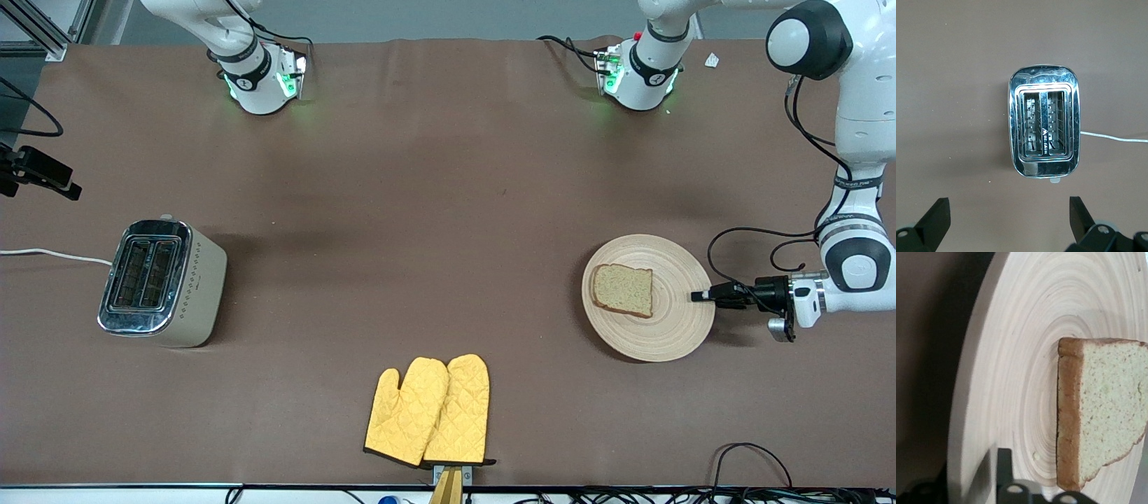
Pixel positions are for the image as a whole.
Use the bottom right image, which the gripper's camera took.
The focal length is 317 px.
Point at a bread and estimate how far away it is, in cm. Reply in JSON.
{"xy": [1108, 405], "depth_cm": 26.6}
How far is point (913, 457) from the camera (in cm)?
16.3
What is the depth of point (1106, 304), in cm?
27.4
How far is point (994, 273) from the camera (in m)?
0.123
